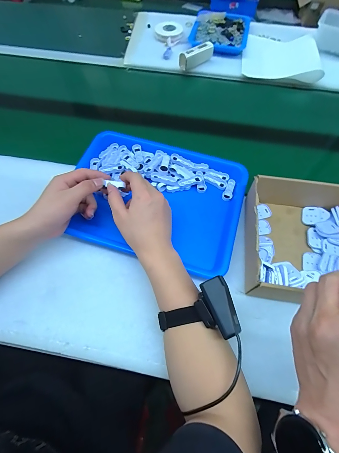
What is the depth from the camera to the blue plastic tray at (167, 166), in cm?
44.6
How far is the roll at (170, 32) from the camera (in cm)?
72.0
